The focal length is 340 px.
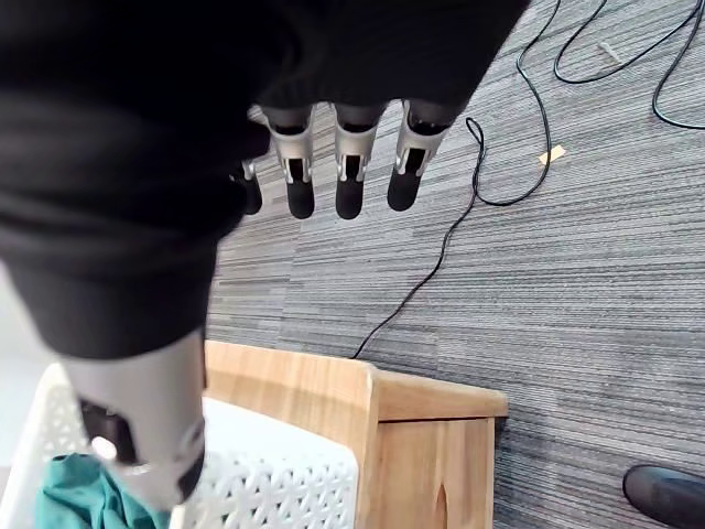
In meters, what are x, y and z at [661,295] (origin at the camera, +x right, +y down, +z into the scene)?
(0.443, 0.016, 0.483)

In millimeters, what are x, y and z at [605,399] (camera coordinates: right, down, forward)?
(368, 163, 489)

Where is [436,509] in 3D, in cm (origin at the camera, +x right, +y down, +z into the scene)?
(9.2, 22.6, 34.7)

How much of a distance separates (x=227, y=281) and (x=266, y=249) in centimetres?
20.6

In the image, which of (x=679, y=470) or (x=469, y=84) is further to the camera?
(x=679, y=470)

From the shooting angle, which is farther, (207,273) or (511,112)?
(511,112)

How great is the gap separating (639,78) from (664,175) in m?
0.192

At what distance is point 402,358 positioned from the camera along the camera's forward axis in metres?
0.701

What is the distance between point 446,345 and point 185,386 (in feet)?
2.073

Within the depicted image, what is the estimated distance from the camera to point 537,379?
54.5 cm

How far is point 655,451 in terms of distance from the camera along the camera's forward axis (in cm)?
44.4

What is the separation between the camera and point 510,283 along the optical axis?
61.3 centimetres

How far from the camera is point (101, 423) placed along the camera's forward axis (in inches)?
2.59

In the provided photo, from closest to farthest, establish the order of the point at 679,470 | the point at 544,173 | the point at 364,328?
the point at 679,470 < the point at 544,173 < the point at 364,328

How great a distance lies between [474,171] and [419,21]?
73.7 cm

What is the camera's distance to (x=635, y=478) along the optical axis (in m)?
0.440

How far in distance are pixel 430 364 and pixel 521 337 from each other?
0.555ft

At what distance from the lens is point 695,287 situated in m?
0.463

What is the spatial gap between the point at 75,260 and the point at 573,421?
2.038 feet

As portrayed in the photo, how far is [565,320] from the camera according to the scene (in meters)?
0.545

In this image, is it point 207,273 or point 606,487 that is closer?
point 207,273

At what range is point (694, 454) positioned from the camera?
1.379ft

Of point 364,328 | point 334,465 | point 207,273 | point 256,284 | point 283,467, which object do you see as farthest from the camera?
point 256,284
